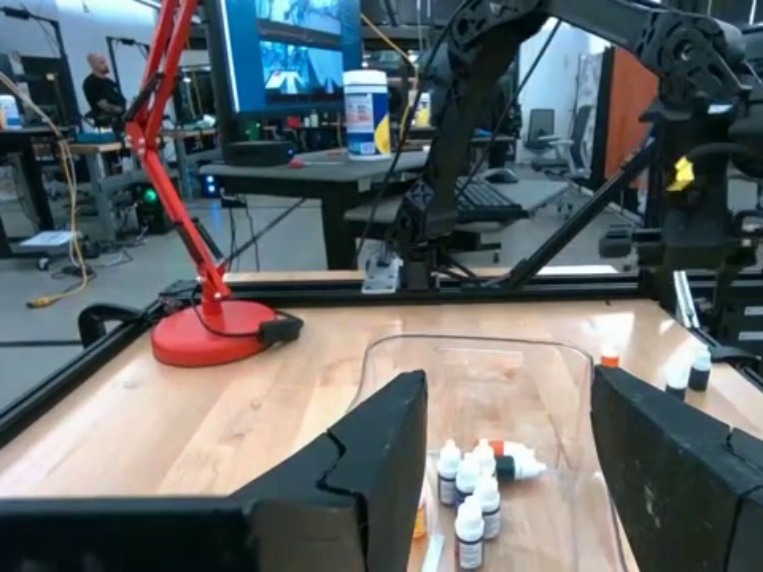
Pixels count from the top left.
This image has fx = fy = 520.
> my fingertips and the small bottle at (487, 491), less than 0.47 m apart? True or false?
true
